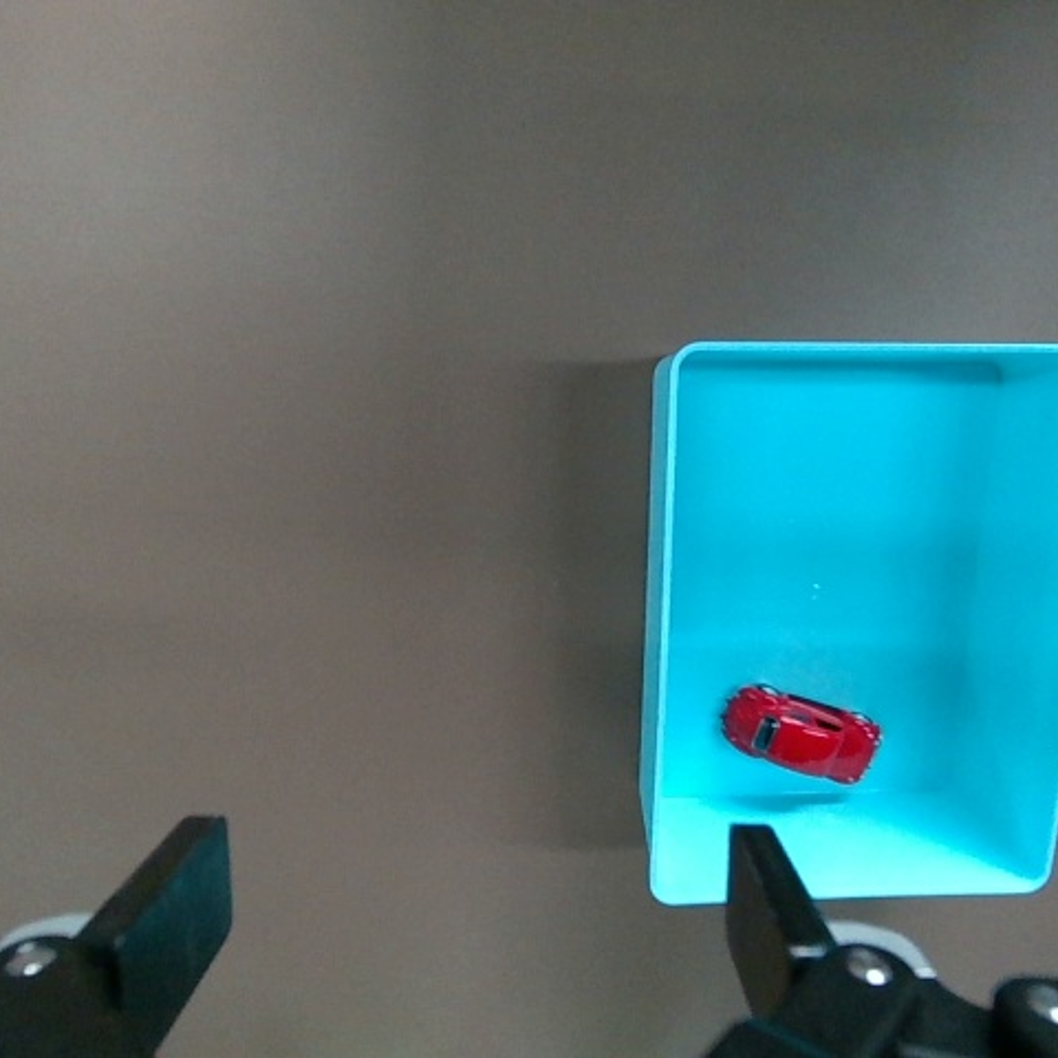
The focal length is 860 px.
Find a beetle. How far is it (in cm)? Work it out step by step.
Location: (807, 737)
Opposite edges: (726, 711), (872, 756)
Size in the image = √((872 − 726)² + (756 − 711)²) = 153 px
True size ≈ 9.2 cm
Depth = focal length × true size ÷ size in the image = 860 × 9.2 ÷ 153 = 51.7 cm
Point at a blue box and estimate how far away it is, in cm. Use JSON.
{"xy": [880, 516], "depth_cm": 53.4}
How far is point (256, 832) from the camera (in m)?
0.56
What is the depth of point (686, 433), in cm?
51.8
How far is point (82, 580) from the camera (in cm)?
52.1
